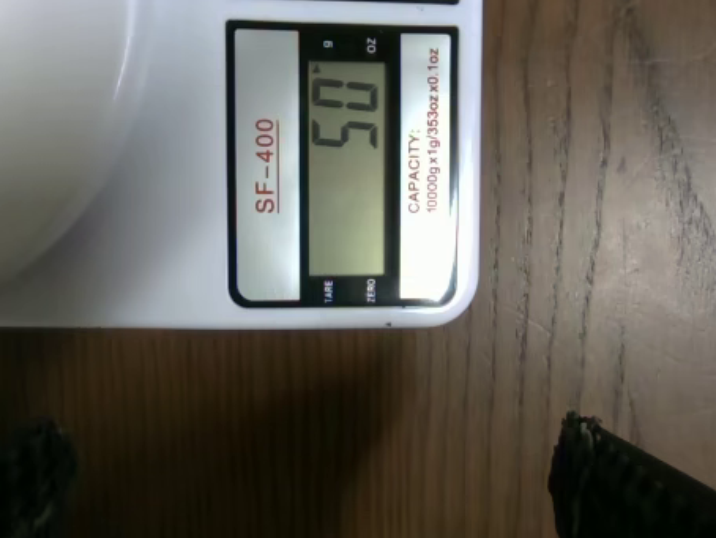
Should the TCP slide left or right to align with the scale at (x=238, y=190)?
Pretty sure it's left.
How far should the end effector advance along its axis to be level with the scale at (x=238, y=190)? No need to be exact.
2 inches or so.
